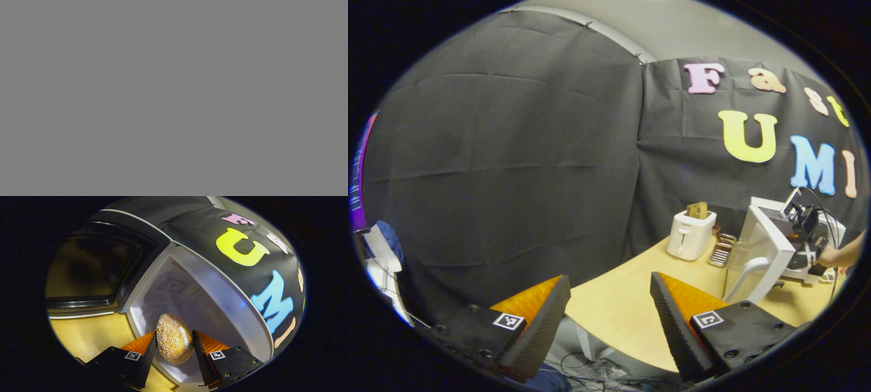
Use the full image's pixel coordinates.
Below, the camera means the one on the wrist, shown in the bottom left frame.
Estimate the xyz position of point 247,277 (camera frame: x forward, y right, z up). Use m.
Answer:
(0.348, 0.409, 0.116)

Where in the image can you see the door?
(90,266)

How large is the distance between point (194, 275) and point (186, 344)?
0.357 ft

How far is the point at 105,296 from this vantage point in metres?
0.158

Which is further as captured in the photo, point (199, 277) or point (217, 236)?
point (217, 236)

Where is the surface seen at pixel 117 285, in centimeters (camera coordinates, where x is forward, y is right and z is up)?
(15.8, -12.2, 2.7)

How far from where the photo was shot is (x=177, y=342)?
0.103m

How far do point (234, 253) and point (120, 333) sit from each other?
2.188ft

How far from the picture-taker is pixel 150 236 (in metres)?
0.101

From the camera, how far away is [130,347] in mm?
78

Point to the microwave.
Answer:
[190, 299]

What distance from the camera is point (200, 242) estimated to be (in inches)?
17.83

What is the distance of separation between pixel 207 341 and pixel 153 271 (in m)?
0.161

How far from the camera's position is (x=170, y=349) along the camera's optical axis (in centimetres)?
9.7

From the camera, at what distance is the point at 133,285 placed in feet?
0.579

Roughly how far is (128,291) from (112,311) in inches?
3.33

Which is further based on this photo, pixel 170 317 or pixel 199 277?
pixel 170 317

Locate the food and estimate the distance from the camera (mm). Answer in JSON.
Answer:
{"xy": [174, 338], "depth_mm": 108}

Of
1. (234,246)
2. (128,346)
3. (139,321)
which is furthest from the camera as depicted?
(234,246)

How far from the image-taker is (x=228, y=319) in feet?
0.263
